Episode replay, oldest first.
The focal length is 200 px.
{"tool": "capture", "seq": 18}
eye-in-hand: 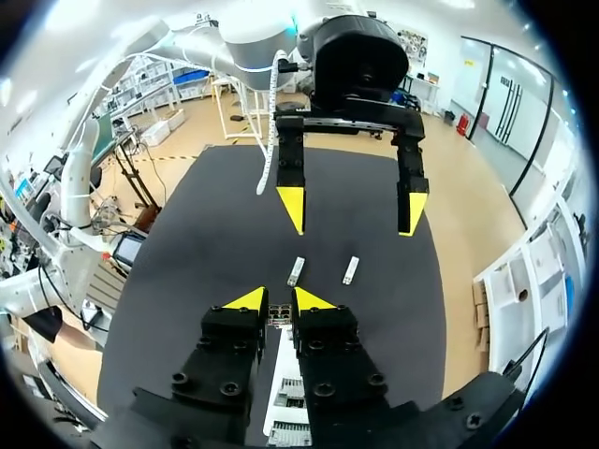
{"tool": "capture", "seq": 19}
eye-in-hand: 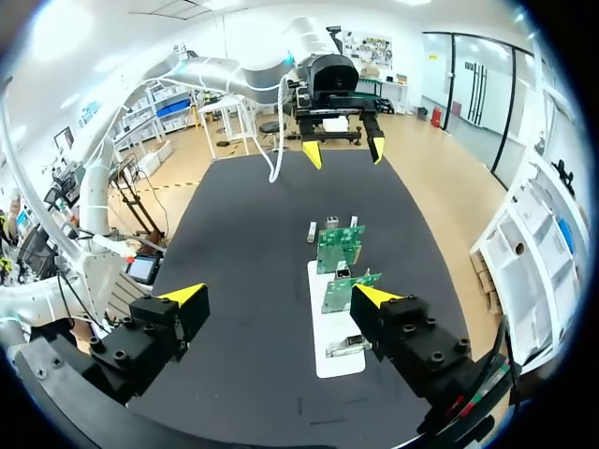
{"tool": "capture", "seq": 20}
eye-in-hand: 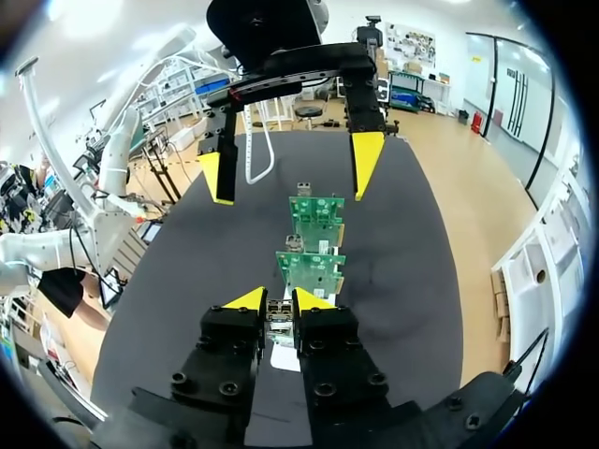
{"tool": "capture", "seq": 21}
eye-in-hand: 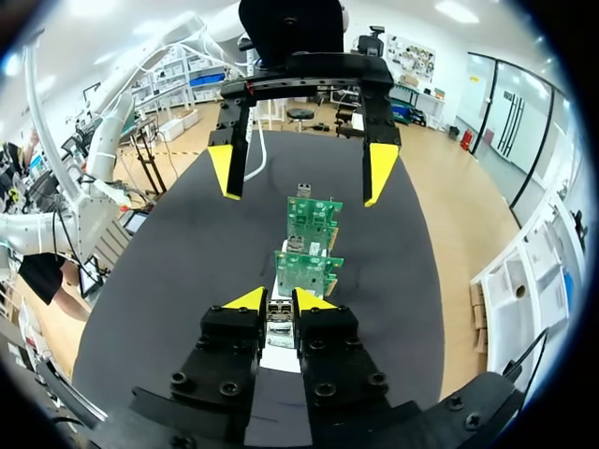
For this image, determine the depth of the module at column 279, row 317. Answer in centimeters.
11.6 centimetres
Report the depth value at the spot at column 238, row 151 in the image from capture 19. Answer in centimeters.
245.8 centimetres
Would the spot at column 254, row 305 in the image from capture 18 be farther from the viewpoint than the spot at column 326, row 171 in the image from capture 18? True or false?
False
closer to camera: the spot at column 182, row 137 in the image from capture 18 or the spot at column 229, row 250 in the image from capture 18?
The spot at column 229, row 250 in the image from capture 18
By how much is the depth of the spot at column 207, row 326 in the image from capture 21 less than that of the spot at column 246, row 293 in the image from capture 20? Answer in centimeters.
23.3 centimetres
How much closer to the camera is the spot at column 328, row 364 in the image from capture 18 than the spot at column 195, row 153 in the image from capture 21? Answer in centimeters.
209.2 centimetres
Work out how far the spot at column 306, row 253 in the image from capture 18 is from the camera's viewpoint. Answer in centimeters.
37.0 centimetres
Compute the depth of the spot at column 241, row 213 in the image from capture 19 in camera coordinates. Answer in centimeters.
51.2 centimetres
